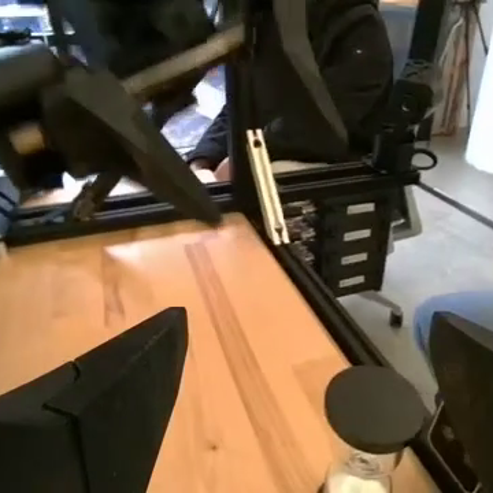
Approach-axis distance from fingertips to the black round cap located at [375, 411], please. About 2.7 inches
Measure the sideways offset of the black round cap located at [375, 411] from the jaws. Right 1.6 inches
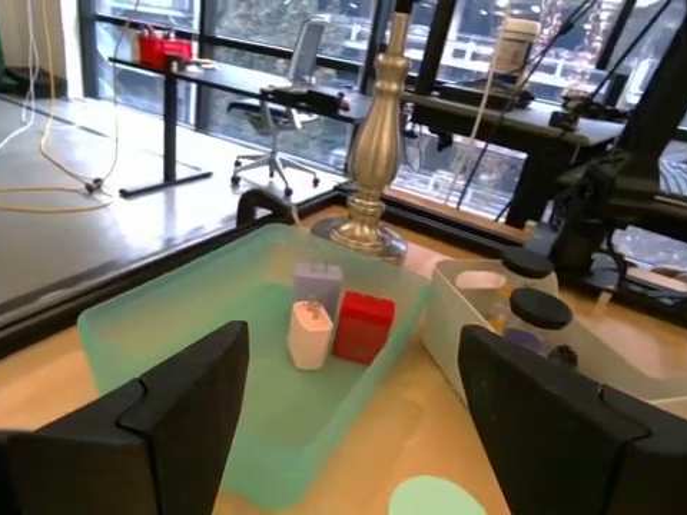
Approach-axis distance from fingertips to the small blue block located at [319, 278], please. About 12.0 inches
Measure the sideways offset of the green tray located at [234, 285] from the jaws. Left 3.3 inches
